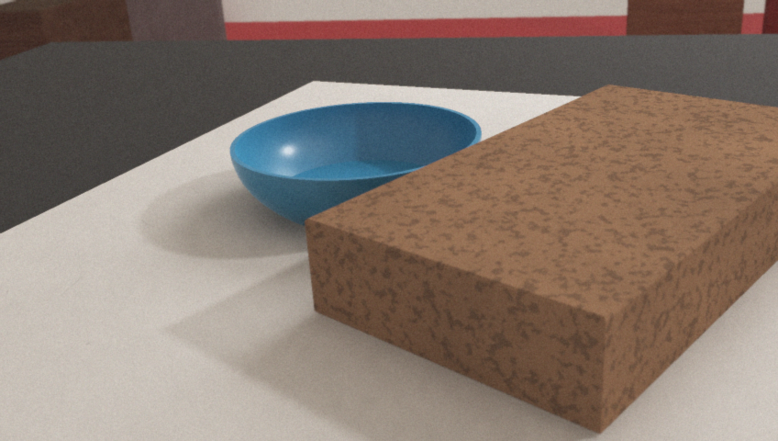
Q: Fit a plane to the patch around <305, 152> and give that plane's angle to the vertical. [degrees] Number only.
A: 39
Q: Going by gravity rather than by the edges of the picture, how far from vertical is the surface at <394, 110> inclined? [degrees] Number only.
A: 7
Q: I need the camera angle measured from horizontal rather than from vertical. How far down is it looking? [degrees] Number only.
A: 23
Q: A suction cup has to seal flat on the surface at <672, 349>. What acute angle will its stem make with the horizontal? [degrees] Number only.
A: 0
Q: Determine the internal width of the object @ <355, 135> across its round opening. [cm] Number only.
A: 10
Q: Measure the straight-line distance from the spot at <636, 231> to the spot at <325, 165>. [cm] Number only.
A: 20
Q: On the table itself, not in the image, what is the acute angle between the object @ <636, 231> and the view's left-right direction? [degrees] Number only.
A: 48
